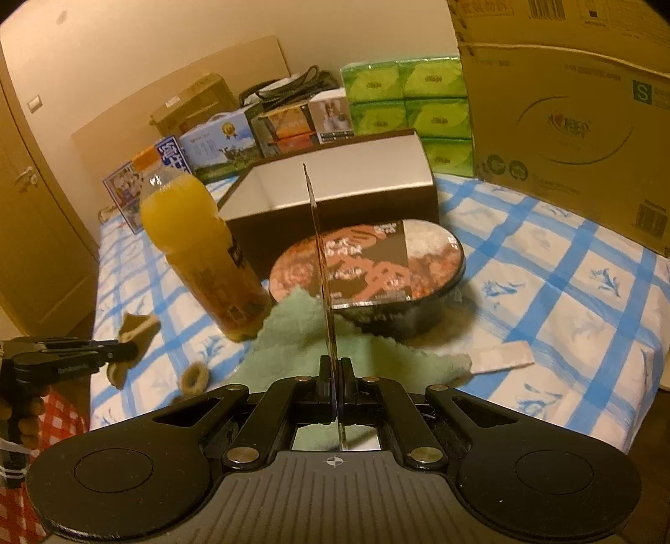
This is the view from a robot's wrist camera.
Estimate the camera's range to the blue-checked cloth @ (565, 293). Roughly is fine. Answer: 31 centimetres
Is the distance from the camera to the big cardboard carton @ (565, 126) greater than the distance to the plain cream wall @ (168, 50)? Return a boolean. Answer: false
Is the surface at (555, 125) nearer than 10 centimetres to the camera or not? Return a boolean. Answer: false
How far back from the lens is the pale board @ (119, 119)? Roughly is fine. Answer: 119 centimetres
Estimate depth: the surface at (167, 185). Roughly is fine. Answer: 29 centimetres
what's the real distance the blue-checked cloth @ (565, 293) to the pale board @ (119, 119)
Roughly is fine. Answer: 191 centimetres
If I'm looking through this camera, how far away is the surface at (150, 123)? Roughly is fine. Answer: 124 centimetres
